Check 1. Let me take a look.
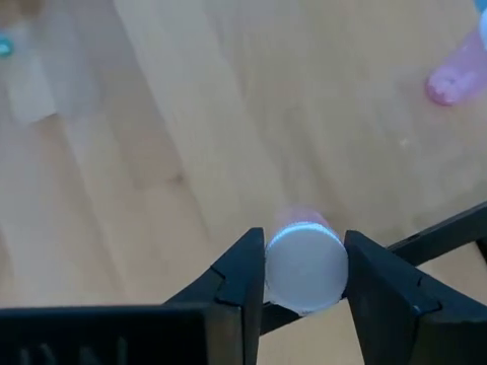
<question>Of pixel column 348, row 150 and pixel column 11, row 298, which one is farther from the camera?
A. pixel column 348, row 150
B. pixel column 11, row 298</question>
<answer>B</answer>
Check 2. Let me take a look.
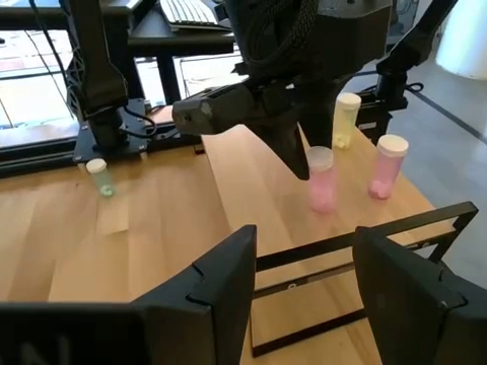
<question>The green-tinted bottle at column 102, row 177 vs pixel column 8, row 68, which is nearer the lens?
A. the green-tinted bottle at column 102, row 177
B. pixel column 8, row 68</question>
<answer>A</answer>
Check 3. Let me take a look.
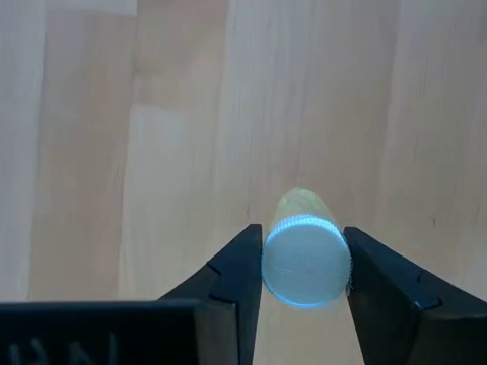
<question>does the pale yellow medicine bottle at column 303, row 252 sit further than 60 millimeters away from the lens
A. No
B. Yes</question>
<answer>B</answer>
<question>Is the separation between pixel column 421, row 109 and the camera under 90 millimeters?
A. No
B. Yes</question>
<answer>A</answer>
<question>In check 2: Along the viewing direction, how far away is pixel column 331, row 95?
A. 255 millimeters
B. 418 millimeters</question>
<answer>A</answer>
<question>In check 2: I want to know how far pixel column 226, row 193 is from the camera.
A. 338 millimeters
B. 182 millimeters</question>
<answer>A</answer>
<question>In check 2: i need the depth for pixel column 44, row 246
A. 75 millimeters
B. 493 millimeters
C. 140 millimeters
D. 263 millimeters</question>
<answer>B</answer>
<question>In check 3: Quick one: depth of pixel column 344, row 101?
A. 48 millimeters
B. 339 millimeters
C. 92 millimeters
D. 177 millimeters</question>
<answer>D</answer>
